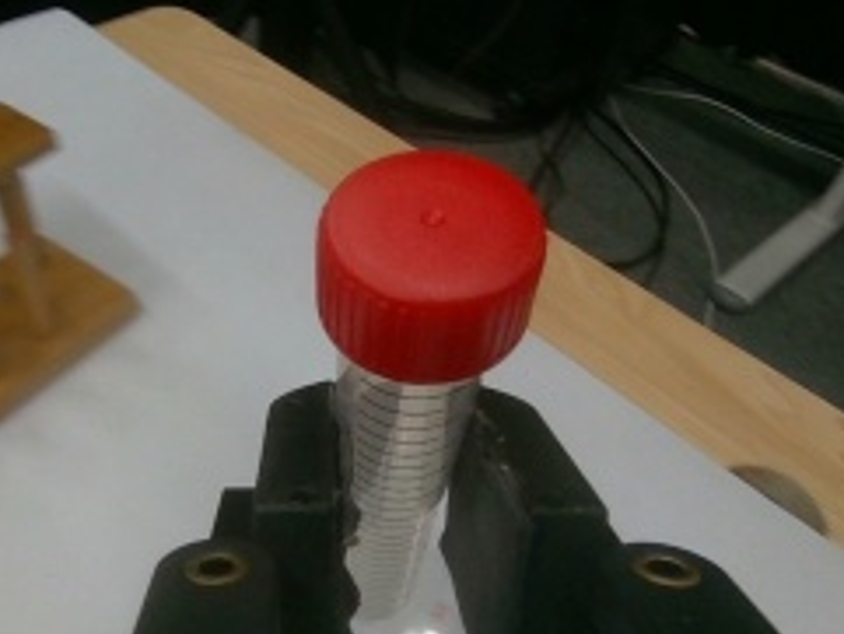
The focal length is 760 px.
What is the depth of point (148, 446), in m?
0.315
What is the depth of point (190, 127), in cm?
46.1
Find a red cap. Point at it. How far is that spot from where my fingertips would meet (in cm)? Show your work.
Where the fingertips would meet: pixel (381, 453), depth ≈ 11.2 cm
Red cap: pixel (432, 239), depth ≈ 5.7 cm
Forward = object depth - fingertip depth = 5.7 - 11.2 = -5.5 cm
Right of the fingertips ≈ 0.0 cm
Down from the fingertips ≈ -1.9 cm
Distance = √(forward² + right² + down²) = √((-5.5)² + 0.0² + (-1.9)²) = 5.8 cm
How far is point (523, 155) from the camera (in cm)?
157.0
